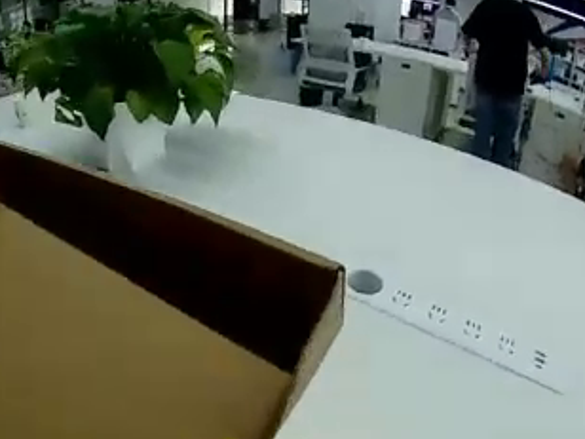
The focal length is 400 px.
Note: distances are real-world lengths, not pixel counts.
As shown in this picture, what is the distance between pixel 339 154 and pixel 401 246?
30.6cm

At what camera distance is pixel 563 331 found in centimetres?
38.1

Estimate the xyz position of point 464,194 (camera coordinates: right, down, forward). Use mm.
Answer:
(305, -50, 664)

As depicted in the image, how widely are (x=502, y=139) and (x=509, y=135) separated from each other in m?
0.063

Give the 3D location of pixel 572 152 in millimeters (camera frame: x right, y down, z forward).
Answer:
(1971, -529, 2286)

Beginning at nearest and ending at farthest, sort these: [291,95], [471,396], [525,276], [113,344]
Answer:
[113,344]
[471,396]
[525,276]
[291,95]

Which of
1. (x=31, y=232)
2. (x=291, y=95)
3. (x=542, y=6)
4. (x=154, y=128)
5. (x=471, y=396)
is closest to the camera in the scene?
(x=31, y=232)

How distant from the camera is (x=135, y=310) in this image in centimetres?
17.9

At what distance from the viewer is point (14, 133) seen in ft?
2.808

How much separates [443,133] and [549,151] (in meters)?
0.998

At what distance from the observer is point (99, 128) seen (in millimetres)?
489

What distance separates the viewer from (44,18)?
16.599ft

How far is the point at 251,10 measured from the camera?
18.503ft

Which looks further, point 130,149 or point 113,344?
point 130,149

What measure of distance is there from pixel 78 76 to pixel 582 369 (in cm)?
74.9

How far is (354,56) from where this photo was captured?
3.016m

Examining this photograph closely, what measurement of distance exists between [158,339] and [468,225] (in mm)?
520

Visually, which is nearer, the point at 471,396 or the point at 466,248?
the point at 471,396

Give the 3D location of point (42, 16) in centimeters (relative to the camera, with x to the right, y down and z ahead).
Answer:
(-392.2, -353.2, 503.0)

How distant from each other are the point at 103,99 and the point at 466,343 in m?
0.528

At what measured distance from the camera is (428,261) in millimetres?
477

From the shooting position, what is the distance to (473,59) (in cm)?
232.4

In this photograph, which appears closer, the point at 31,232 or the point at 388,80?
the point at 31,232
